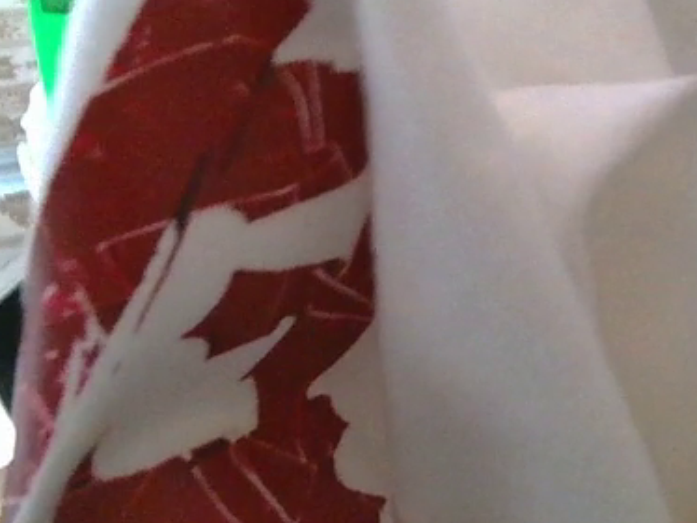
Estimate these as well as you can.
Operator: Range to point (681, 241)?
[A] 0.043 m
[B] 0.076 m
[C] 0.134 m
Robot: B
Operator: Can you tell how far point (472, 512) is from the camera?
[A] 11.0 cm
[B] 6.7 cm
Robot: B
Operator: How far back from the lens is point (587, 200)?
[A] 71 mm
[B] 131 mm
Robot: A
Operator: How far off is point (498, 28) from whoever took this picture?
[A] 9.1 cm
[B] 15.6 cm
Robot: A
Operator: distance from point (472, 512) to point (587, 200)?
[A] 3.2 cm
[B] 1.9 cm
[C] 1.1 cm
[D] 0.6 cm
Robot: A
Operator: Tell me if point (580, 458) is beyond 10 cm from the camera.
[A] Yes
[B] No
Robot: B
